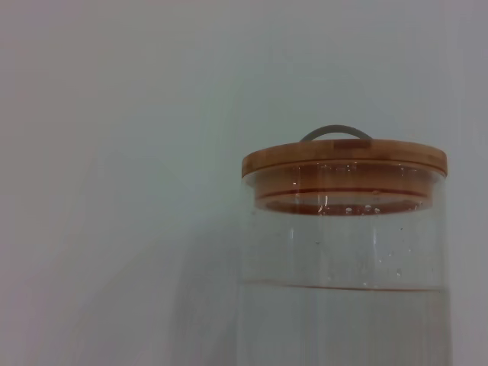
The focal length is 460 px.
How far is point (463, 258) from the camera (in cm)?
48.4
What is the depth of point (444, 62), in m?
0.50
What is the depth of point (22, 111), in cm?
43.0
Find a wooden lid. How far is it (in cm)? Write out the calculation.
Position in the image: (356, 150)
Endpoints: (245, 158), (446, 157)
Span in pixels = √((446 - 245)² + (158 - 157)²) = 201 px
True span ≈ 13.1 cm
Distance = focal length × true span / span in pixels = 460 × 13.1 / 201 = 30.0 cm
